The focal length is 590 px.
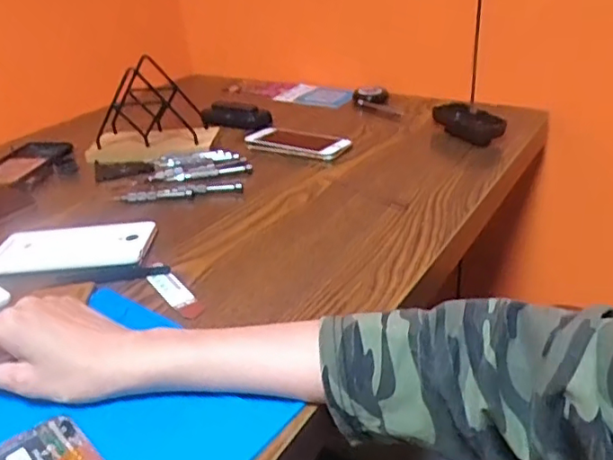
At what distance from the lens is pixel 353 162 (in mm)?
720

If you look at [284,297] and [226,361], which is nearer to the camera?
[226,361]

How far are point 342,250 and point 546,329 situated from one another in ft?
0.766

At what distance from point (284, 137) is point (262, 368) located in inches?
18.80

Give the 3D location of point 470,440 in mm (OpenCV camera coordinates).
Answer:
(99, 127, 352)

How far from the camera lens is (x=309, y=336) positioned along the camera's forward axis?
0.373m

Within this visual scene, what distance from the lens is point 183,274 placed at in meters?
0.526

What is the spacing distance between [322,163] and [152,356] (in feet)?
1.314

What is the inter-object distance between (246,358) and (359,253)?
19.3 cm

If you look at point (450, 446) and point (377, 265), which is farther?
point (377, 265)

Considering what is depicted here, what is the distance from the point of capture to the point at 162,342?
0.387 meters

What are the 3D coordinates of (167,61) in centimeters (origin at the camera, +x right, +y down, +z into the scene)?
(-29.4, -35.7, 124.0)

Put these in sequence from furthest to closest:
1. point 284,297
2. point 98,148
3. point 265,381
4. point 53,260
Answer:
point 98,148 → point 53,260 → point 284,297 → point 265,381

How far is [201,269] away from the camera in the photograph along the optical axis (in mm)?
530

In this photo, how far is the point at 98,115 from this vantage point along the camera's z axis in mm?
940

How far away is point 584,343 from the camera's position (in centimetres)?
30.9

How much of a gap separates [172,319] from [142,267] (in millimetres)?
80

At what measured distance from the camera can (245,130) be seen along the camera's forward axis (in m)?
0.859

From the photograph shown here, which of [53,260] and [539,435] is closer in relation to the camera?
[539,435]

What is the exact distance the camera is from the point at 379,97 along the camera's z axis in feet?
2.981

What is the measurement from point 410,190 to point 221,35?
69.6 cm

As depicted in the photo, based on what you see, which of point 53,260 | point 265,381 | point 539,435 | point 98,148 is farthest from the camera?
point 98,148

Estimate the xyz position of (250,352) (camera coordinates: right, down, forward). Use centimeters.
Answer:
(-3.6, 7.8, 37.1)
